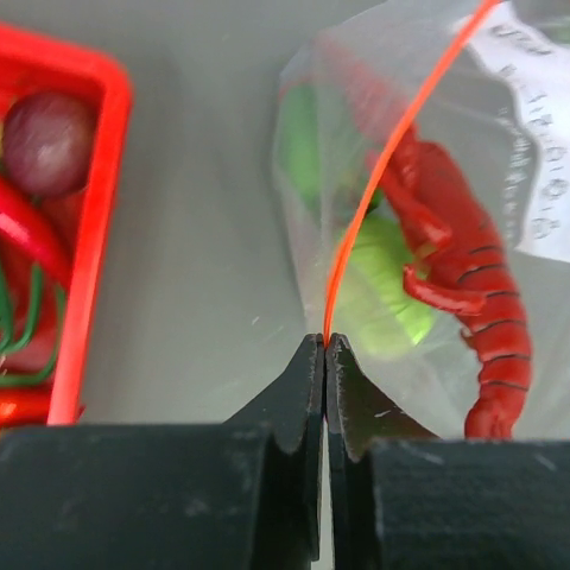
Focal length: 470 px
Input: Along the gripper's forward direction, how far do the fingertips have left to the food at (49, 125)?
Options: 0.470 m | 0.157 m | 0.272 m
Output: 0.157 m
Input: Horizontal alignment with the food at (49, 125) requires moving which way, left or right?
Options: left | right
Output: left
